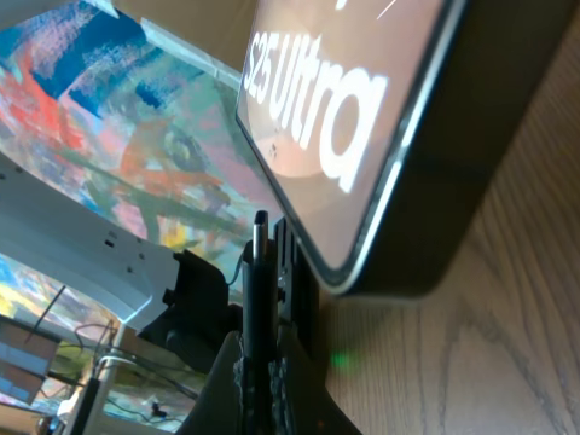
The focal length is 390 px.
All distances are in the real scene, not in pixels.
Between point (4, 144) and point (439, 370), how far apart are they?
1117 mm

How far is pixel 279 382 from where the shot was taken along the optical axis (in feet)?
0.248

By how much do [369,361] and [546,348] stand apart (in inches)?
5.48

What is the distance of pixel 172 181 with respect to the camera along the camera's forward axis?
3.357 ft

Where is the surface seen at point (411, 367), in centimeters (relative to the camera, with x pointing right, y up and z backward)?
(8.9, -11.1, -30.0)

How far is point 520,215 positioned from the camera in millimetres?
278

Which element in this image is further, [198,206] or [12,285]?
[12,285]

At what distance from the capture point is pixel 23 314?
5.547 ft

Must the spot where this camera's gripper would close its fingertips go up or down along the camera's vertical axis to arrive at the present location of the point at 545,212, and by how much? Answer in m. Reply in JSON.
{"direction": "up", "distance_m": 0.038}

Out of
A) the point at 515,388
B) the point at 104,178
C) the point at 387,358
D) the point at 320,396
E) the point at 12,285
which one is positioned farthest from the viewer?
the point at 12,285

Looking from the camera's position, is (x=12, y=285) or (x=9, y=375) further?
(x=9, y=375)

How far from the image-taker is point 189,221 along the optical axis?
3.721 feet

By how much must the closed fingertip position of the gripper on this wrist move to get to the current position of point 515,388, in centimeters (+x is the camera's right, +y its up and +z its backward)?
(13.7, -6.2, -14.0)

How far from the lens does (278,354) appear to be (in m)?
0.086

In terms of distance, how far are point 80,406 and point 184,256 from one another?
122.8cm

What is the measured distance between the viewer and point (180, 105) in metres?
0.856

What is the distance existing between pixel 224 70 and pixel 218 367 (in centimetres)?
79.5

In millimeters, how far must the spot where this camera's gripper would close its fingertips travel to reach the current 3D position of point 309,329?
335

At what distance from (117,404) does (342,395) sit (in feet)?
8.343

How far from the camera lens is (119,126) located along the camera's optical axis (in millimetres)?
900

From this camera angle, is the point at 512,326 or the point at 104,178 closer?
the point at 512,326

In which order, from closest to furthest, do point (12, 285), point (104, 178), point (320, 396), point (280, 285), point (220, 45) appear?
point (320, 396) → point (280, 285) → point (220, 45) → point (104, 178) → point (12, 285)

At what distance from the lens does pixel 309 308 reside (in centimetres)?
43.6

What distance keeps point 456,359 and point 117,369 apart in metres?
1.377

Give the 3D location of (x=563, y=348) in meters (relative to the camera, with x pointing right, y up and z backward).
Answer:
(0.145, -0.070, -0.224)

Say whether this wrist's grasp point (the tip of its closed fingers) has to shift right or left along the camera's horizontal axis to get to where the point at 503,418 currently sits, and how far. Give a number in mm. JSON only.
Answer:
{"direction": "right", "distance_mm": 129}

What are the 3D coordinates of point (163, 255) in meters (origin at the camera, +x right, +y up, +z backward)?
(-0.114, -0.034, -0.342)
